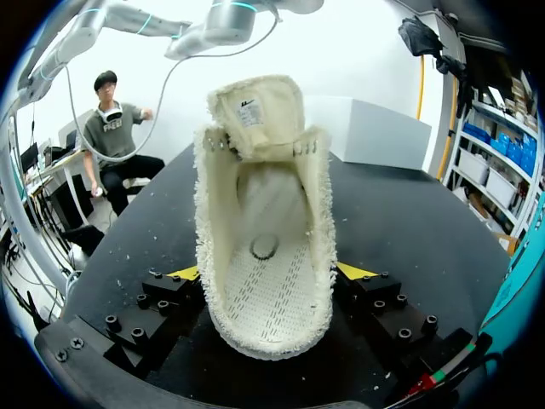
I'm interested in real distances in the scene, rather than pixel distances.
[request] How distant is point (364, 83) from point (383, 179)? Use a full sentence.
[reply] Taking depth into account, point (383, 179) and point (364, 83) are 1345 millimetres apart.
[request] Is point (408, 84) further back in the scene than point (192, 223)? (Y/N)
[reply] Y
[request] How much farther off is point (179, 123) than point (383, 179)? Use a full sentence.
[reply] The camera's distance to point (179, 123) is greater than its distance to point (383, 179) by 926 millimetres.
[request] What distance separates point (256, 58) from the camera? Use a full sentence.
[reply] From the lens, point (256, 58) is about 1018 millimetres away.
